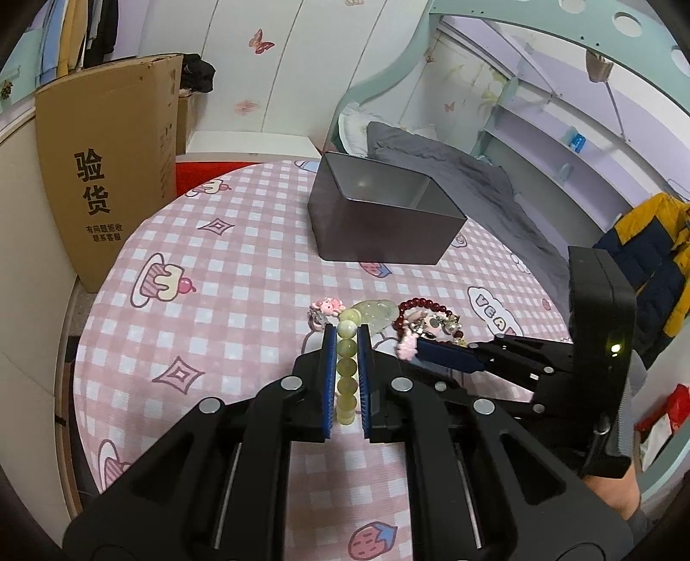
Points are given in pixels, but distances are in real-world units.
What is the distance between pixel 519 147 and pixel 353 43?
124.1cm

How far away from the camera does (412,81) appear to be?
1.235 m

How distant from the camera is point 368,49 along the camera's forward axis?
40.83 inches

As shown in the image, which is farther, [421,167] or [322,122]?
[322,122]

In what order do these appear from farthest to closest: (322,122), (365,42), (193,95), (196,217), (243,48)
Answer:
(322,122) → (365,42) → (243,48) → (193,95) → (196,217)

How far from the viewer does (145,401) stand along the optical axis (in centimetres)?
10.7

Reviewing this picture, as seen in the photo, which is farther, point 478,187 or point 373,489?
point 478,187

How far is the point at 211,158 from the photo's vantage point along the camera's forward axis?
95.1 centimetres

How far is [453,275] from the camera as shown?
29.0cm

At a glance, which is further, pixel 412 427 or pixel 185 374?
pixel 185 374

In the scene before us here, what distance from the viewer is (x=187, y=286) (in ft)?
0.564

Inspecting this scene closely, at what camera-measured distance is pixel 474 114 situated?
1.491 metres

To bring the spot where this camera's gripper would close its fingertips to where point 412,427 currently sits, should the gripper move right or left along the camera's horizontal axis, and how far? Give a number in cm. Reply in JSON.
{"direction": "right", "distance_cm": 1.8}

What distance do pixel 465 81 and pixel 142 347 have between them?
6.258 feet

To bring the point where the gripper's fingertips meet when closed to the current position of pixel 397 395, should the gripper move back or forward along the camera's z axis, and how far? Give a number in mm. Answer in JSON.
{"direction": "back", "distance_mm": 58}

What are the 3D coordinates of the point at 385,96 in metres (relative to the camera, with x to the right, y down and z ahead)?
(0.219, -0.951, 1.276)

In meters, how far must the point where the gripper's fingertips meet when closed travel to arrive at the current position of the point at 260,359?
0.065

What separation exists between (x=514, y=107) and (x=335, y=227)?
6.567 feet

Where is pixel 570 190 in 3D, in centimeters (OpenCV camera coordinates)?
(132.0, -44.5, 111.3)

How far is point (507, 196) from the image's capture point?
1402mm

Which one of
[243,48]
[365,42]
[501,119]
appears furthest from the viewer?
[501,119]

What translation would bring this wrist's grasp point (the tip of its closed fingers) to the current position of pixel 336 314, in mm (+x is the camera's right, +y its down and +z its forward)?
(-7, 2, 69)

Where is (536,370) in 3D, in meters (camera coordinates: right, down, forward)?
(0.122, 0.067, 0.130)

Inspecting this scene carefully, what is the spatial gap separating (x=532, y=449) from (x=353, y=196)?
11.67 inches

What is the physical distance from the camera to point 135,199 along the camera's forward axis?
583mm

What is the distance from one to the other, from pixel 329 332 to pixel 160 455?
8.4cm
